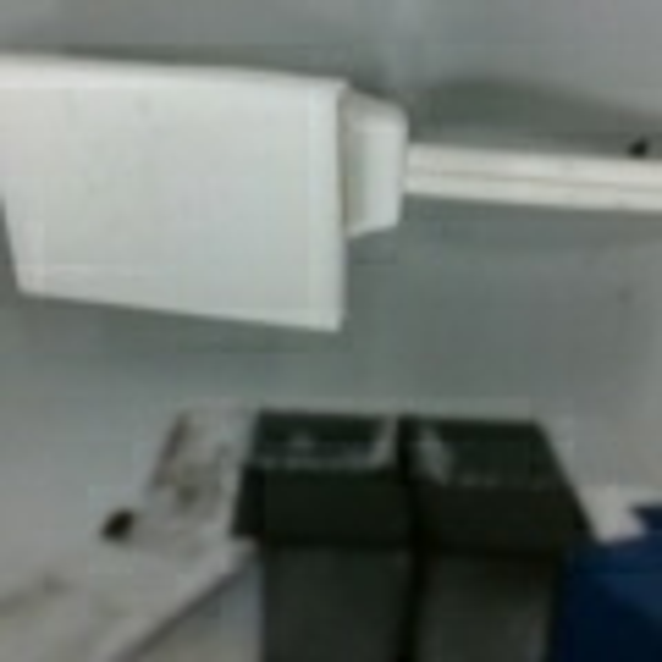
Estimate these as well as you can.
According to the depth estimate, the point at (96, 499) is 0.151m from the camera.
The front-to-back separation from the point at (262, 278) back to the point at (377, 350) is 0.037m.
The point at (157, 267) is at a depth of 0.102m.
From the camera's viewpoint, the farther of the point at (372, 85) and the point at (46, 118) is the point at (372, 85).
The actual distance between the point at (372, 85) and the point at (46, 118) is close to 0.043m.
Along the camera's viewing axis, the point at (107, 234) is 0.101m out.
